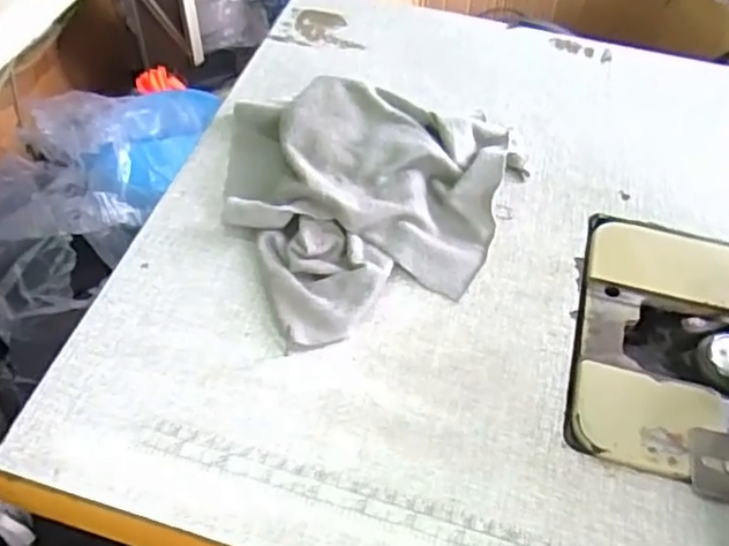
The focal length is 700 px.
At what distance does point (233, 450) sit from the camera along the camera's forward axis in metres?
0.37

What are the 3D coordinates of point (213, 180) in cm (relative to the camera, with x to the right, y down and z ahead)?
(-10.6, -6.5, 49.5)

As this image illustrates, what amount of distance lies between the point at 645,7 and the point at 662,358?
2.764ft

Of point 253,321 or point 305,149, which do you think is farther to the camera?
point 305,149

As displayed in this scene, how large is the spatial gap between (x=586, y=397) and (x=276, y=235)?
21.0 cm

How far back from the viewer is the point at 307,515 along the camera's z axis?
0.35 metres

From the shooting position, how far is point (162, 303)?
0.43 meters

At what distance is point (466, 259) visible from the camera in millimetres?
452

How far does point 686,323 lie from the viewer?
0.44 m

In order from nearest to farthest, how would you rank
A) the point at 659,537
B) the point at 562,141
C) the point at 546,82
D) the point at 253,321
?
the point at 659,537 → the point at 253,321 → the point at 562,141 → the point at 546,82

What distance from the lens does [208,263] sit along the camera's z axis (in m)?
0.45

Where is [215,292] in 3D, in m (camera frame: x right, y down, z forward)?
(-0.092, 0.012, 0.435)

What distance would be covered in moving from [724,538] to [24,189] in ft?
2.48

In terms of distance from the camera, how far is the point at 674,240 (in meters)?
0.47

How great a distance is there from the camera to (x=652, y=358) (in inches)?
17.73

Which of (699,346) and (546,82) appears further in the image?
(546,82)

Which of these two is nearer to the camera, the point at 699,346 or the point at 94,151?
the point at 699,346

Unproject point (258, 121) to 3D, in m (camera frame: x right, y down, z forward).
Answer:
(-0.078, -0.112, 0.517)

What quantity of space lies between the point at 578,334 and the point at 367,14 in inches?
13.86

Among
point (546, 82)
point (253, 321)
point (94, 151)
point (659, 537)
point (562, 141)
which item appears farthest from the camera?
point (94, 151)

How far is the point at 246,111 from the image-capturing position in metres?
0.52

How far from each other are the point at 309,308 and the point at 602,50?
1.211 feet

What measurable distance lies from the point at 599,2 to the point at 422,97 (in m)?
0.73
